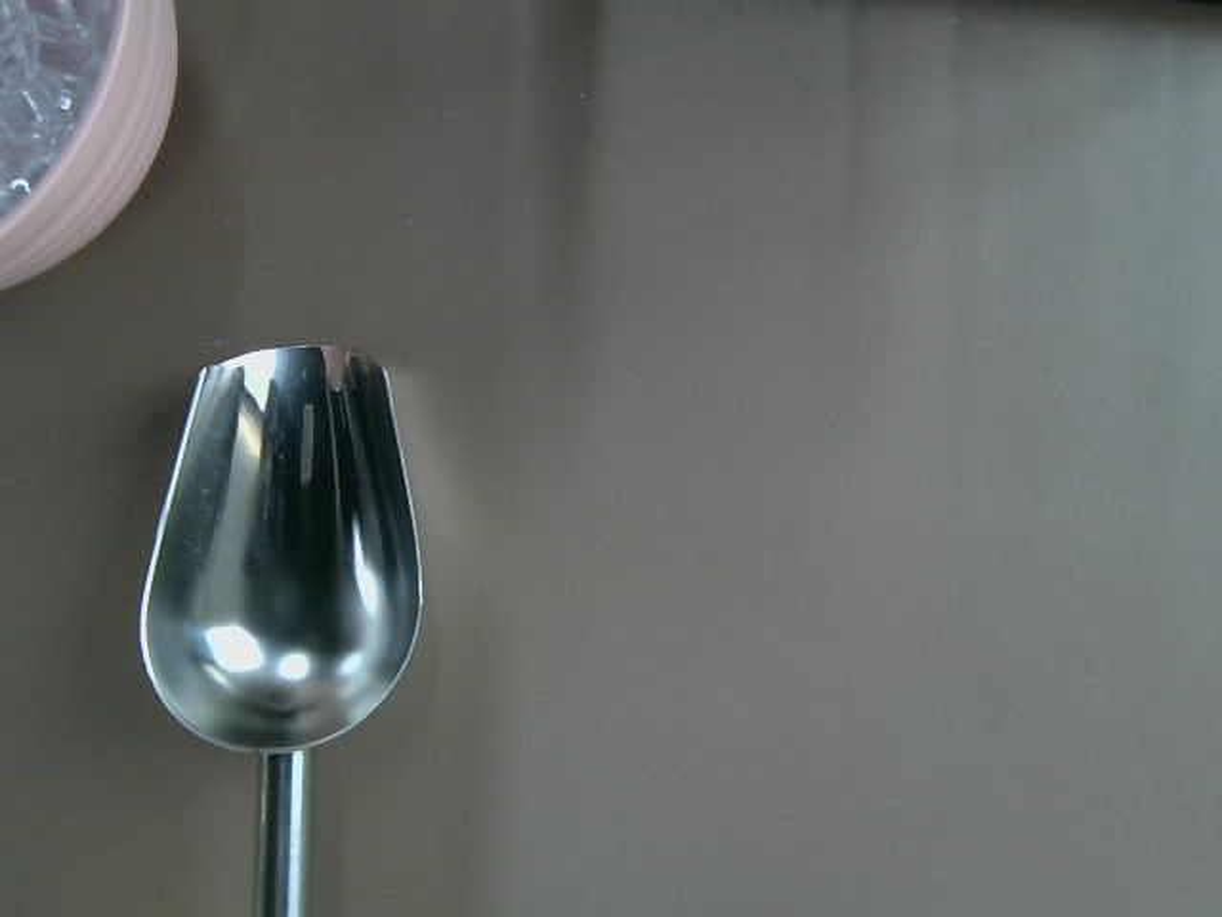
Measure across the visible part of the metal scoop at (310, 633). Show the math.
Physical size ~ 9.4 cm
Edge pixels: (144, 597), (407, 655)
Size in the image = sqrt((407 - 144)**2 + (655 - 597)**2) = 269 px
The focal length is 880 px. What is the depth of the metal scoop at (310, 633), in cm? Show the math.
Distance from the camera = focal length * physical size / size in the image = 880 * 9.4 / 269 = 30.8 cm
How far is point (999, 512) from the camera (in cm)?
34.4
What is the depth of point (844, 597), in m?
0.344
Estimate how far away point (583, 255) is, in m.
0.346
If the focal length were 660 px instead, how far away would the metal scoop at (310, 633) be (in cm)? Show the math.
Distance from the camera = focal length * physical size / size in the image = 660 * 9.4 / 269 = 23.1 cm
